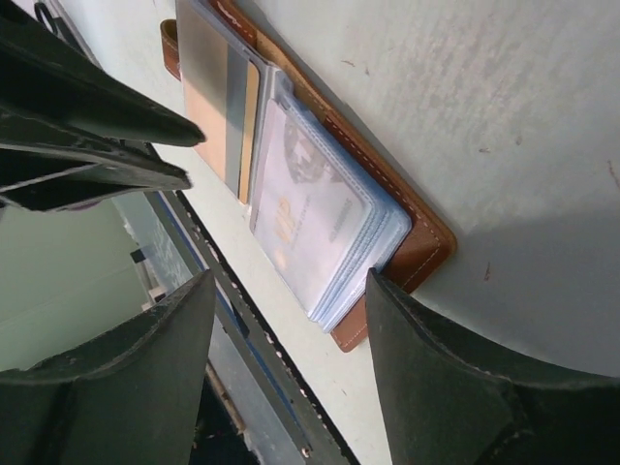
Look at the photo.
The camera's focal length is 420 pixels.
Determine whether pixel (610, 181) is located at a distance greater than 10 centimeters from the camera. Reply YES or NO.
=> NO
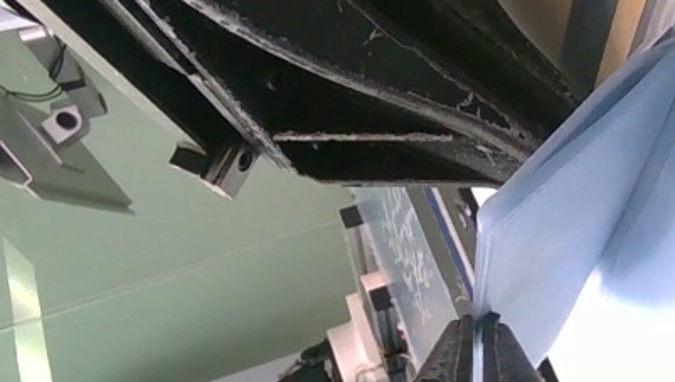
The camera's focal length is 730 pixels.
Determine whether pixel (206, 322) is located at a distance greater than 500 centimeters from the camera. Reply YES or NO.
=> NO
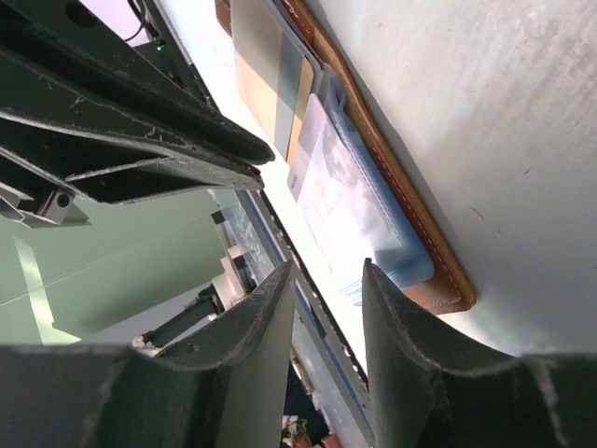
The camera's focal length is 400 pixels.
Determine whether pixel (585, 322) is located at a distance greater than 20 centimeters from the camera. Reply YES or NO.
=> NO
